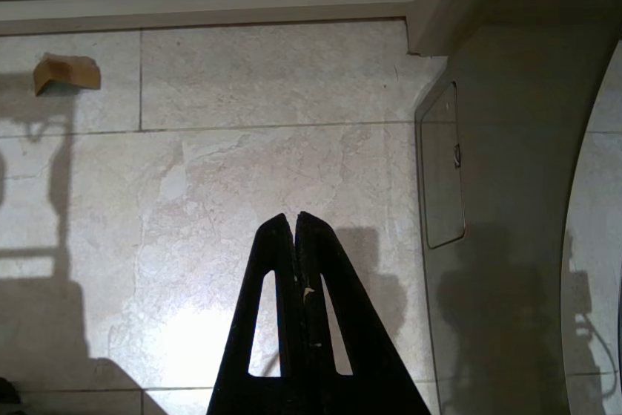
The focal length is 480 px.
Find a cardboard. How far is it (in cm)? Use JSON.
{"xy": [71, 71], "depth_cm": 61.7}
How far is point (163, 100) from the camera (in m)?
0.638
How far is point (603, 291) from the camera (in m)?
0.264
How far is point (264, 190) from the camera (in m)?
0.620
